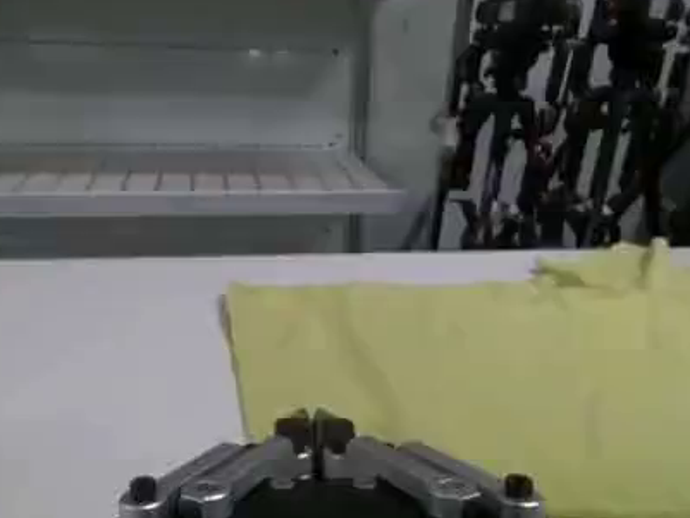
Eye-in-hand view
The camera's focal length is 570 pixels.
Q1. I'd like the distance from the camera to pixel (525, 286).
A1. 48.0 centimetres

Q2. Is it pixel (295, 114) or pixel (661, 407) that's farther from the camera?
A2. Pixel (295, 114)

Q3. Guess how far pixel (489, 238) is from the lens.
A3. 116.1 centimetres

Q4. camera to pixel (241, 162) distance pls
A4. 114.6 centimetres

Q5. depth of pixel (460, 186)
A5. 124.8 centimetres

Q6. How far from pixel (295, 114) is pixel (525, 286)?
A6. 91.2 centimetres

